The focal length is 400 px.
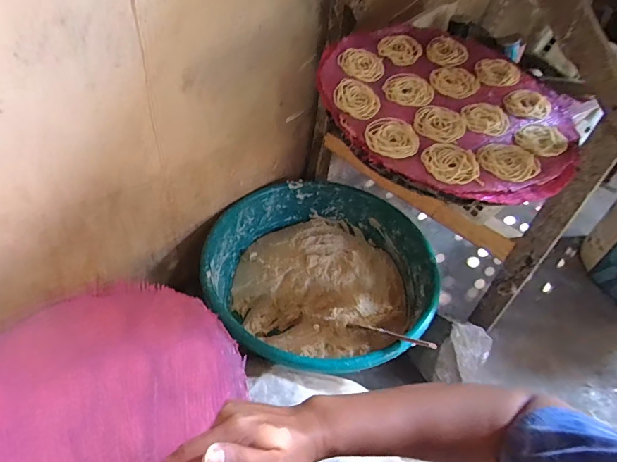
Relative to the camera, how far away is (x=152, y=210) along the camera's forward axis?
682mm

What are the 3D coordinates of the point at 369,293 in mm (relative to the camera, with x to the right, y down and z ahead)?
(116, 121, 790)

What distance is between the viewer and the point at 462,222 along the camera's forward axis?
29.07 inches

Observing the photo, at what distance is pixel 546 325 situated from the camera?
0.94 m

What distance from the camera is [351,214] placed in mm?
924

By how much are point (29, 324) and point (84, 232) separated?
16.2 cm

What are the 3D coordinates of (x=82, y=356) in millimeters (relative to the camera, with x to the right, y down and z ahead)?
(-279, 155, 475)

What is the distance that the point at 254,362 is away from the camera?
0.64 meters

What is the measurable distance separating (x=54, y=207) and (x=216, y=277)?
0.31 metres

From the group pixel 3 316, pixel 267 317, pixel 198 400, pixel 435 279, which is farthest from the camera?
pixel 267 317

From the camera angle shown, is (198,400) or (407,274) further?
(407,274)

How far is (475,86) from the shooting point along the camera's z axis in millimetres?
613

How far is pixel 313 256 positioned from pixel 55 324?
1.549 feet

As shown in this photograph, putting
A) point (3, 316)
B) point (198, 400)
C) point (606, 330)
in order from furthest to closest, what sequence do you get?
point (606, 330), point (3, 316), point (198, 400)

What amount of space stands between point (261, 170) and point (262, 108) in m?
0.14

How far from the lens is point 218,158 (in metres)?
0.74

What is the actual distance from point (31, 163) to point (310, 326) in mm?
516

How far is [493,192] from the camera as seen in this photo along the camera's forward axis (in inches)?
19.69

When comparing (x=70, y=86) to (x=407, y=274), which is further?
(x=407, y=274)

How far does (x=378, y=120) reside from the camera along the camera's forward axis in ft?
1.76

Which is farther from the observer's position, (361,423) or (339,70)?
(339,70)

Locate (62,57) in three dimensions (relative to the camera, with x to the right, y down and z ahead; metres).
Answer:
(-0.290, -0.205, 0.453)

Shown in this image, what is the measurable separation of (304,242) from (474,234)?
331 mm
